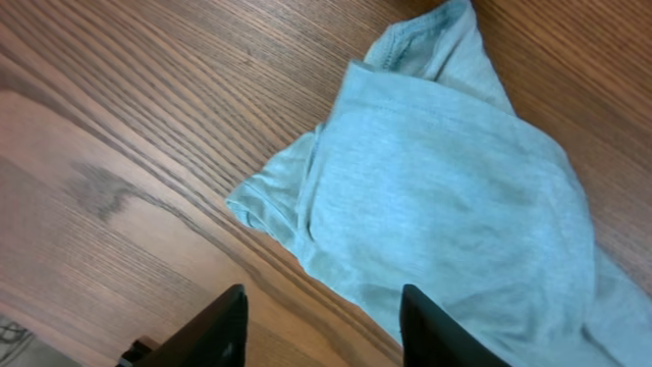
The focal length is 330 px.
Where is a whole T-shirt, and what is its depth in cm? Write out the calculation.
Location: (422, 195)
Edges: (353, 302), (569, 164)
Apparent size = √((569 − 353)² + (302 − 164)²) = 256 px
True size ≈ 16.3 cm
Distance from the camera = focal length × true size ÷ apparent size = 330 × 16.3 ÷ 256 = 21.0 cm
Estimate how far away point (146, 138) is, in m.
0.23
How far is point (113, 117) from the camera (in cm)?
23.3
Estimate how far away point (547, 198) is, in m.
0.19
